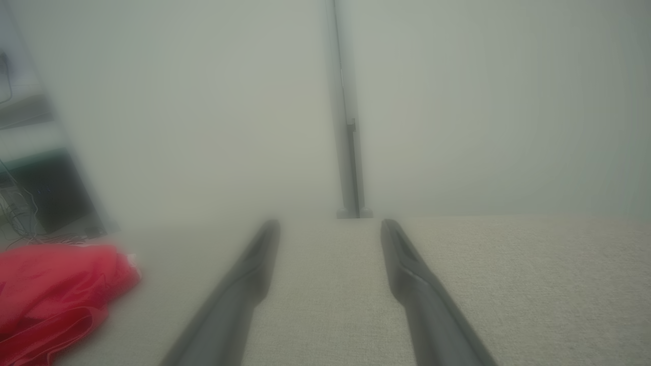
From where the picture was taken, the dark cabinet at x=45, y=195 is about 1487 mm away.
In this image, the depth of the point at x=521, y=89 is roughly 564 mm.
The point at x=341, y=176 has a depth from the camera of 749 mm.
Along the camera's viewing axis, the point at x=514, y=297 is 235 mm out.
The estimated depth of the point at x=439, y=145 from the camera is 655 mm.
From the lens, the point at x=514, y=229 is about 352 mm away.
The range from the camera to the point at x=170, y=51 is 693 mm.
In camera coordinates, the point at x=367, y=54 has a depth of 606 mm.
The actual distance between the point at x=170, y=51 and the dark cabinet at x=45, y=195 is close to 1578 mm.
